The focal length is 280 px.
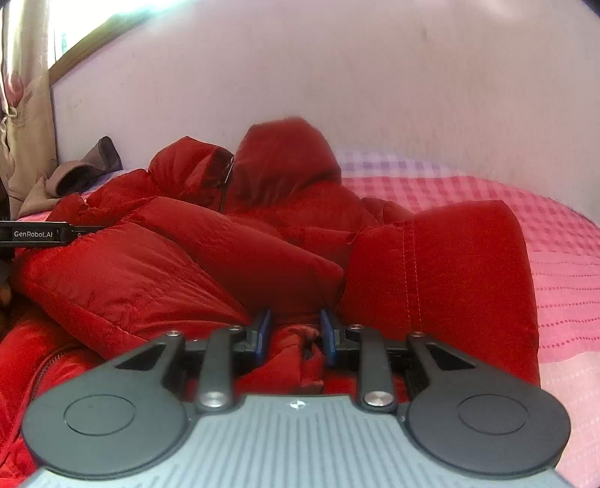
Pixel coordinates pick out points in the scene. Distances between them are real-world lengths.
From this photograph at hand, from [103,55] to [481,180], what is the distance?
2.473 ft

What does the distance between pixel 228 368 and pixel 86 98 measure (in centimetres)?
73.8

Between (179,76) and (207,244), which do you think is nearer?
(207,244)

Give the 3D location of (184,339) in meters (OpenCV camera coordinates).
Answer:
(-0.038, 0.029, 0.085)

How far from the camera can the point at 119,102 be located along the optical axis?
43.9 centimetres

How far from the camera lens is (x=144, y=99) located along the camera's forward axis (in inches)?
16.58

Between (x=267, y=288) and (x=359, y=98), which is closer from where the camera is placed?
(x=267, y=288)

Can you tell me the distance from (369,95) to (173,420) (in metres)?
0.389

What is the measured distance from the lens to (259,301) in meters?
0.139

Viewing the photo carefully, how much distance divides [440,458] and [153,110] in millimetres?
589

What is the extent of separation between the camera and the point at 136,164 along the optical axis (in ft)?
1.725

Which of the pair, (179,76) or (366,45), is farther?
(179,76)

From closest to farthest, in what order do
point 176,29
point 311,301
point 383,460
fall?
point 383,460 → point 311,301 → point 176,29

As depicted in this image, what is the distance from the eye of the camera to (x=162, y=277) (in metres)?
0.117

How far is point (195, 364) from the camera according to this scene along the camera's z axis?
0.081 metres

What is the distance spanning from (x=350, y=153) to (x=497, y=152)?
219 mm

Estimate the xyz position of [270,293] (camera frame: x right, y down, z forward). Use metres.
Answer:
(-0.013, 0.020, 0.139)

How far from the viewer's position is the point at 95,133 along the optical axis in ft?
1.659

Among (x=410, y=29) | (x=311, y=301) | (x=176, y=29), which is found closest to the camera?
(x=311, y=301)

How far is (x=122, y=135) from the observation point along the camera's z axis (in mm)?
490

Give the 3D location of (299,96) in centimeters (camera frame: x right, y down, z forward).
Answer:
(0.3, -22.4, 35.3)

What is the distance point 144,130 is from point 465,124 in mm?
571

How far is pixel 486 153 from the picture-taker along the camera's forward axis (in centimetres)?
30.5
